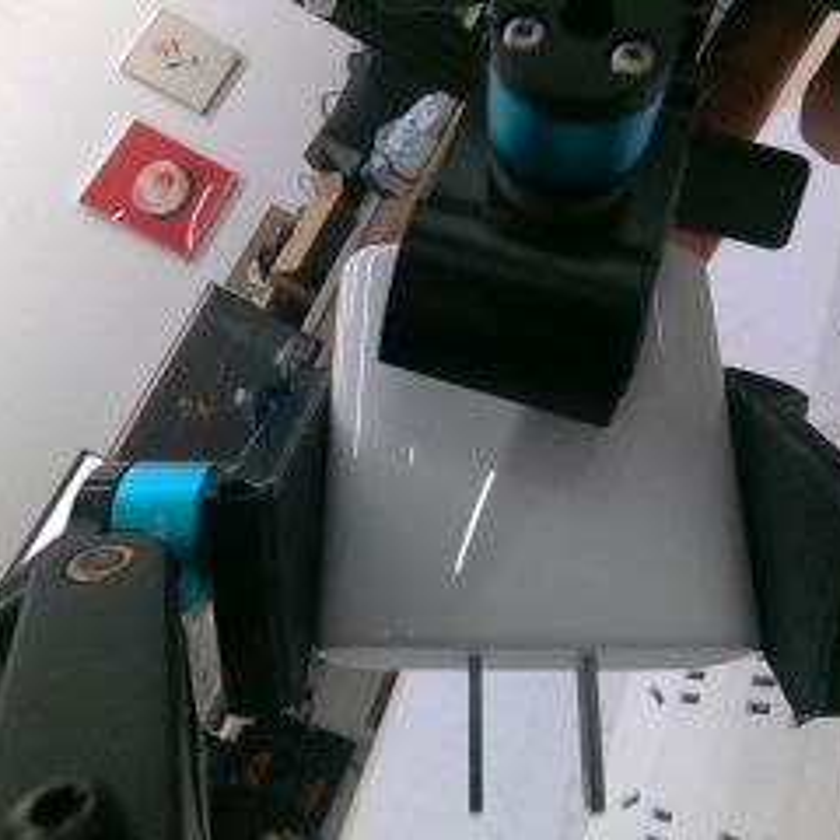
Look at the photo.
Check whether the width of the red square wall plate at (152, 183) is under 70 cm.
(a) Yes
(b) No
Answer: (a)
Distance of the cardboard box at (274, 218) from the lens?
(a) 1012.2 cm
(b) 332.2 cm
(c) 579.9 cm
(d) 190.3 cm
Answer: (b)
